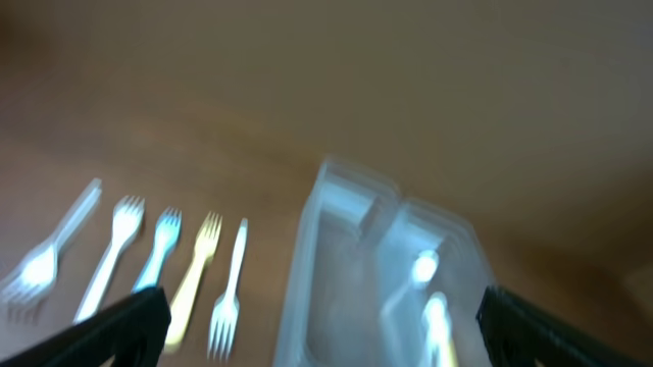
Suppose the pale white fork near (228, 306) is slid to the left in the camera's view while the gripper stays still. Relative to the gripper, is the pale white fork near (228, 306) moving toward it or away from it?
away from it

The pale white fork near (228, 306) would linger in the frame longest under a pan in which direction, left or right?
left

